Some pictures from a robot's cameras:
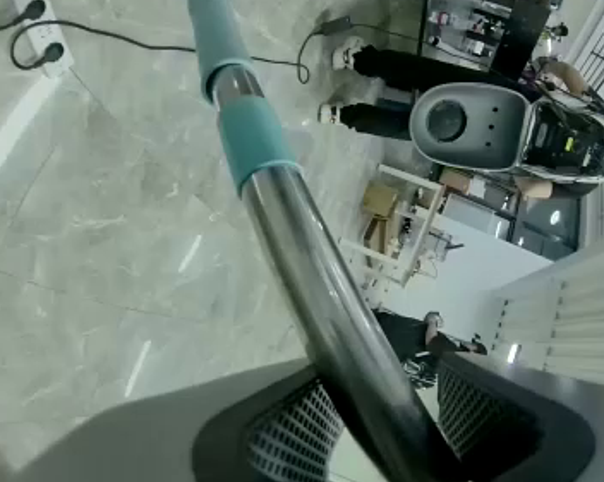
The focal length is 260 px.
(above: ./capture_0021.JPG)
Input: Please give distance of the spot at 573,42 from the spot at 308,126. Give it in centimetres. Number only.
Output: 728
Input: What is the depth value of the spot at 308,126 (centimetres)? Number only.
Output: 119
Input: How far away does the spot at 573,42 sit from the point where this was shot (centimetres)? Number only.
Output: 276
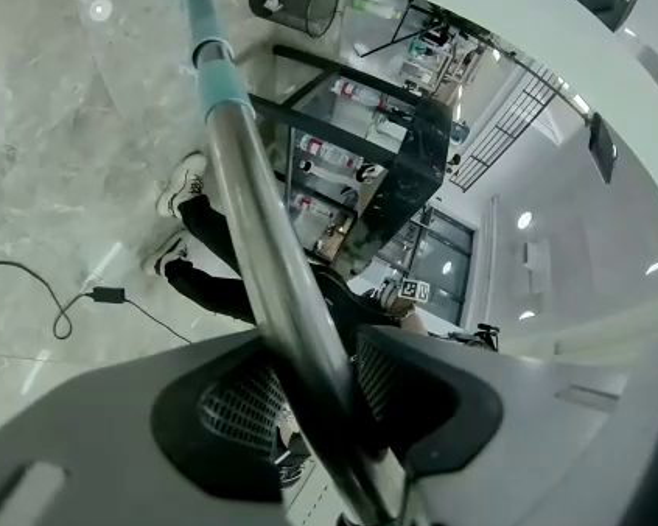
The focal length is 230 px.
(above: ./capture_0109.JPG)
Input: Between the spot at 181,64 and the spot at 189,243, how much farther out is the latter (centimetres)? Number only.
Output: 65
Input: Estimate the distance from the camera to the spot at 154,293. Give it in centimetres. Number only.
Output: 104
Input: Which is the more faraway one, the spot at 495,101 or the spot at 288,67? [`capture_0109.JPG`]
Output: spot at 495,101
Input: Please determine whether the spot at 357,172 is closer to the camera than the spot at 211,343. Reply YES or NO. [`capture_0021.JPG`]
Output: NO
